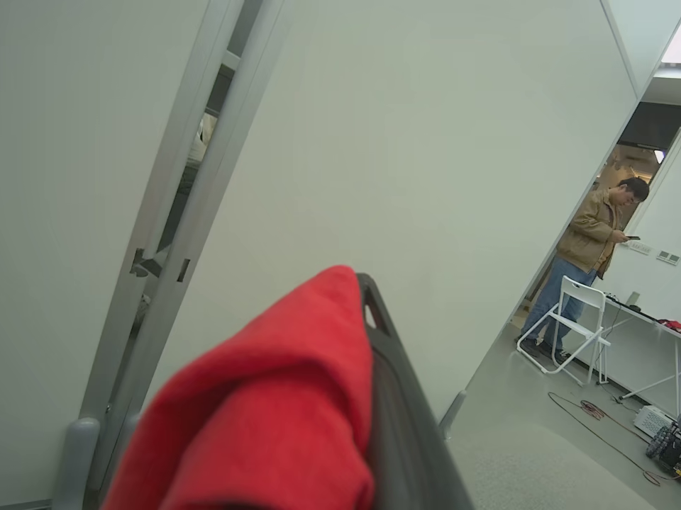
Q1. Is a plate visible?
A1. No.

Q2. Can you see a person?
A2. Yes.

Q3. what is distance of the white chair to the camera
Answer in a sentence. If something is missing from the image, reply "N/A".
A3. The estimated depth of the white chair from the camera is 2748 millimetres.

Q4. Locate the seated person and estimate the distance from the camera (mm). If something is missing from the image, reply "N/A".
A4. N/A

